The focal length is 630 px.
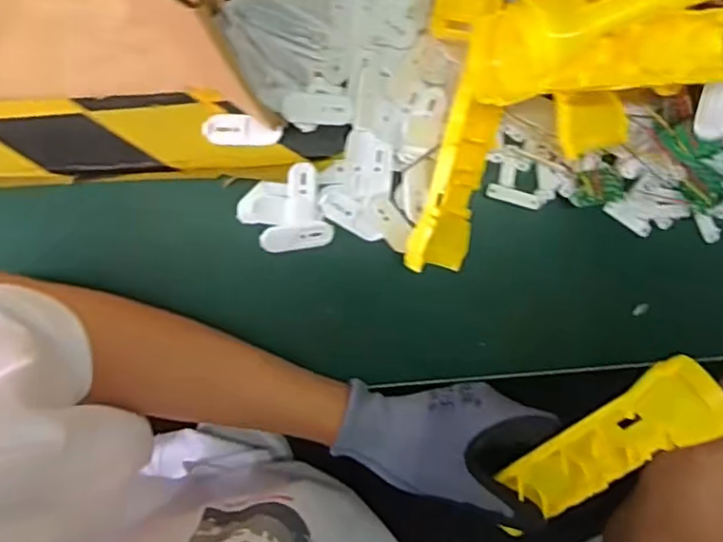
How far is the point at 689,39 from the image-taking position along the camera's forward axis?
1.211 feet

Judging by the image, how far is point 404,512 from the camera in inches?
21.67

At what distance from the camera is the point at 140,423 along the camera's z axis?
40.1 centimetres

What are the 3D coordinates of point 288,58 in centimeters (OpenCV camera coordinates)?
(-4.5, -13.2, 39.0)

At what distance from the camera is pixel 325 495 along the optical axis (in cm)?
43.6

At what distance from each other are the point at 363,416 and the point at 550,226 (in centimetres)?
31.1

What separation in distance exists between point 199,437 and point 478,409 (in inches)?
10.54

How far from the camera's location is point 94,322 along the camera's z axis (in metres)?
0.398

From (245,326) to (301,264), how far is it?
8.5cm

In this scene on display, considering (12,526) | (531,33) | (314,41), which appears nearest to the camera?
(12,526)

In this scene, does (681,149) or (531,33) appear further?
(681,149)

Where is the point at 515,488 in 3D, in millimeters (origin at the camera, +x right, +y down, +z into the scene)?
(96, 136, 393)

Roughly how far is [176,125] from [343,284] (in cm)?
29.0

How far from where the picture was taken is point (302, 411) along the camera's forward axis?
431 millimetres

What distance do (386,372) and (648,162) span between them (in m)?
0.347

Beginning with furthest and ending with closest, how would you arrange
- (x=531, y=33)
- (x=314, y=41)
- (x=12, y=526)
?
(x=314, y=41) > (x=531, y=33) > (x=12, y=526)

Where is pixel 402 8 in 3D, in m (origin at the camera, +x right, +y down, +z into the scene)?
(0.027, -0.172, 0.411)

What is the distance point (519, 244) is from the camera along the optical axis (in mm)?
635

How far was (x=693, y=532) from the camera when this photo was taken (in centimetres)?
37.6

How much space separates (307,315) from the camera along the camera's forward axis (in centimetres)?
66.2

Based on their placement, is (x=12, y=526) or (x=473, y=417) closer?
(x=12, y=526)

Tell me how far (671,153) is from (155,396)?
0.394 meters
